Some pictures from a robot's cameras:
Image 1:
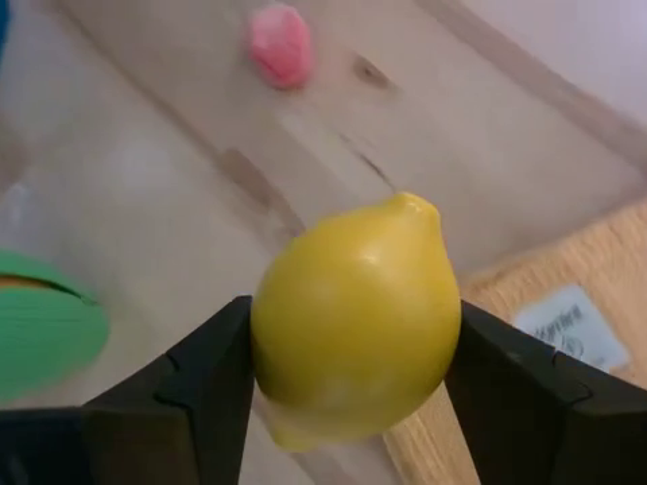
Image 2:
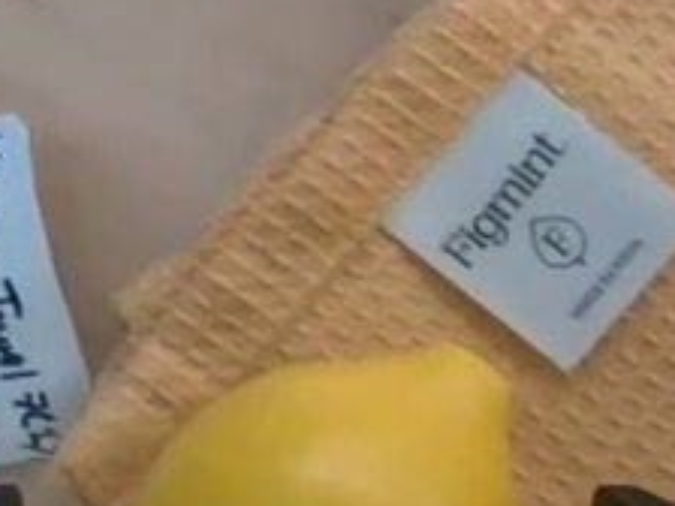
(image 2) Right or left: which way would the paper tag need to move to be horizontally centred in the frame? Left
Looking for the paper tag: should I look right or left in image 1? Right
